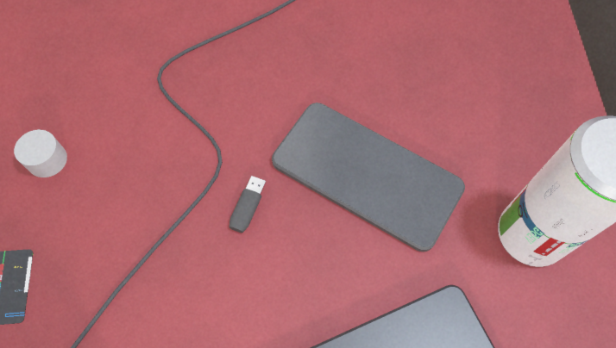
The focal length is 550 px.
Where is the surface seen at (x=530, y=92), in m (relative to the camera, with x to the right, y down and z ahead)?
(0.192, -0.070, 0.471)

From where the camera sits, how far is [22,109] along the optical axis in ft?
1.513

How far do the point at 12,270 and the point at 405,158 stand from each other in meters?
0.305

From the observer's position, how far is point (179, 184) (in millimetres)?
432

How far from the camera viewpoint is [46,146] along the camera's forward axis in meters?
0.422

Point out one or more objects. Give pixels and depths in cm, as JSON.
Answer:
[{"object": "plug", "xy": [247, 205], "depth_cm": 41.5}, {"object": "phone", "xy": [369, 176], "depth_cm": 42.7}, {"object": "cylinder", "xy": [40, 153], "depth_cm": 42.0}]

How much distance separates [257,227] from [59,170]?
0.538 ft

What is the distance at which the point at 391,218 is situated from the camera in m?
0.412

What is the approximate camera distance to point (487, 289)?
1.303 ft

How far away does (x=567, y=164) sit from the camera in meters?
0.303

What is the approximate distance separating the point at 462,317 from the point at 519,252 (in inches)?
2.52

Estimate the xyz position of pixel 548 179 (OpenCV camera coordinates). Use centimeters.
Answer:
(14.4, 0.3, 32.7)

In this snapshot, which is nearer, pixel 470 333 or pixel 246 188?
pixel 470 333

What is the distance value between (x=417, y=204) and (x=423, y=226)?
0.060 ft

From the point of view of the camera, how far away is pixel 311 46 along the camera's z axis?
0.490 m

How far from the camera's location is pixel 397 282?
399mm
